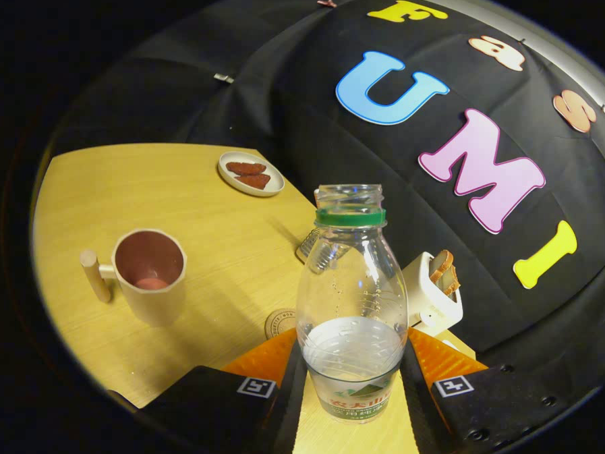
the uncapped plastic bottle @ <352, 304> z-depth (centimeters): 9
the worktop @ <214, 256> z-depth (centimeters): 38
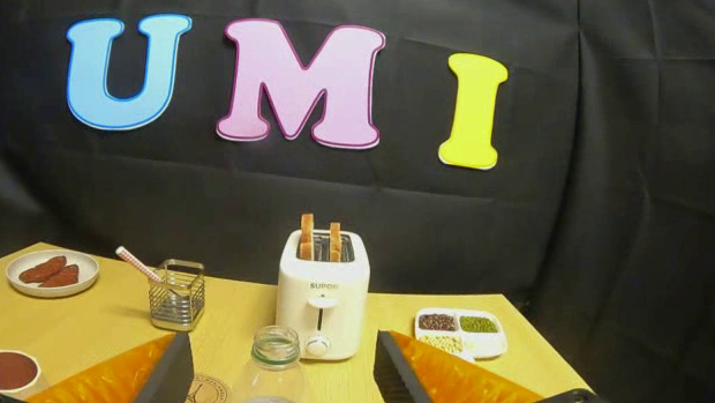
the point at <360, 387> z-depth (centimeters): 44
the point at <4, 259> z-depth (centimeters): 56
